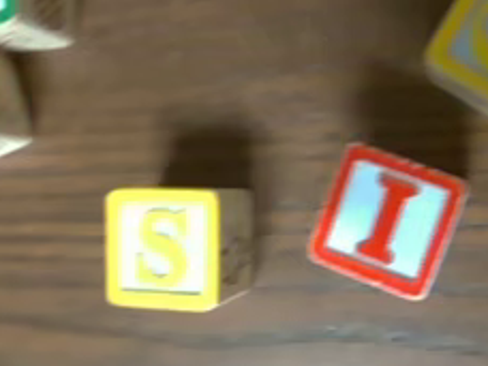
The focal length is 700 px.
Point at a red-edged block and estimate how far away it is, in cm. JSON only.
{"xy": [388, 219], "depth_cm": 16.2}
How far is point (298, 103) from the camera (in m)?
0.197
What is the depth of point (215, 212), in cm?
17.2
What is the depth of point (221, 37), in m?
0.201
